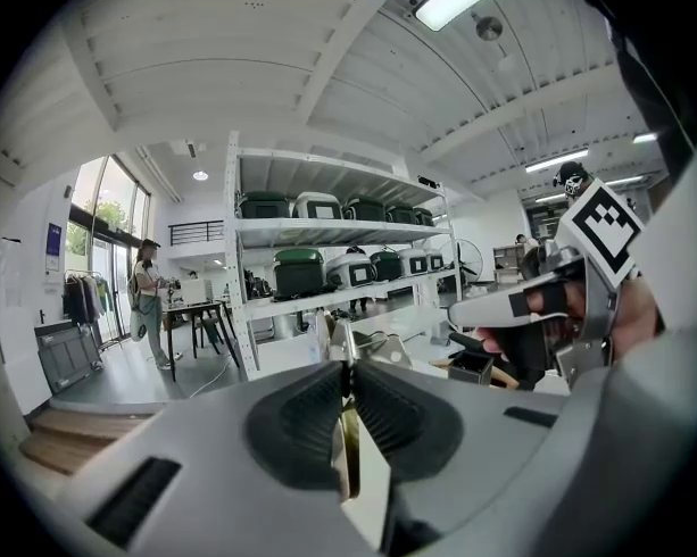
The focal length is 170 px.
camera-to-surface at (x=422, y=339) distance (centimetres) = 196
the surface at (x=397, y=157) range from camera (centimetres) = 206
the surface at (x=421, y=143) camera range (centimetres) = 207
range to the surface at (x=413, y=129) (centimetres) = 177
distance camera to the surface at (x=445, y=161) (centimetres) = 260
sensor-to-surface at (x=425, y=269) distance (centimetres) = 158
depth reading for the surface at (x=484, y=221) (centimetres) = 432
